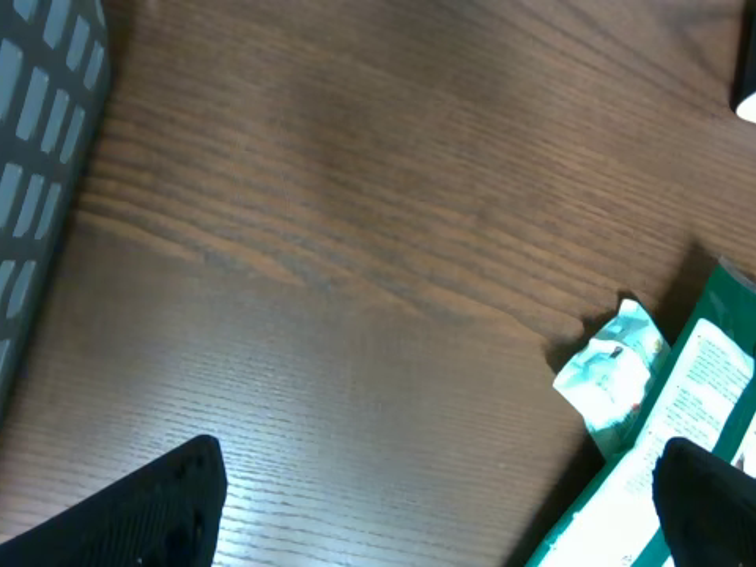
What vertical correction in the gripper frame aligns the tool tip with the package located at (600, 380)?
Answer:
down: 0.123 m
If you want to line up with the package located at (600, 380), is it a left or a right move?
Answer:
right
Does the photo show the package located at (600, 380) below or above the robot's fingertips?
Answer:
above
